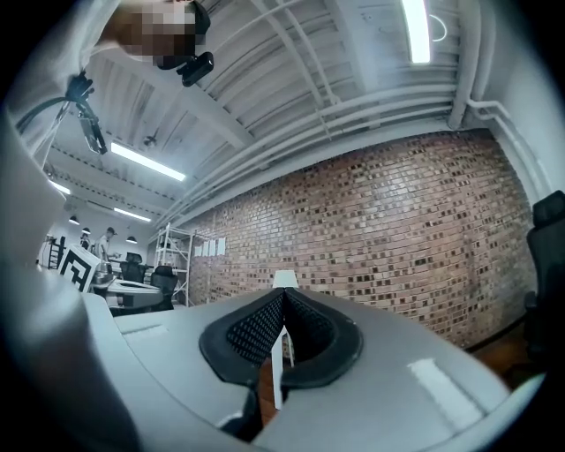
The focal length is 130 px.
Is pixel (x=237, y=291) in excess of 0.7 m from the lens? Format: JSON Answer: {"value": true}
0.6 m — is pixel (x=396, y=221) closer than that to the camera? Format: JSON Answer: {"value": false}
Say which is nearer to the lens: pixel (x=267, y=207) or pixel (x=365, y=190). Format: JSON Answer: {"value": "pixel (x=365, y=190)"}
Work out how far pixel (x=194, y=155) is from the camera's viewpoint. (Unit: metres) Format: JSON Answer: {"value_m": 2.04}
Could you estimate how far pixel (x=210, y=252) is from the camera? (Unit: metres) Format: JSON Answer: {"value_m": 2.30}
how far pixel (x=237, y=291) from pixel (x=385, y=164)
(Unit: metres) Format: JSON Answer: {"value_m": 2.44}
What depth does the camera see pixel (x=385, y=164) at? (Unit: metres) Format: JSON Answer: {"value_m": 1.15}
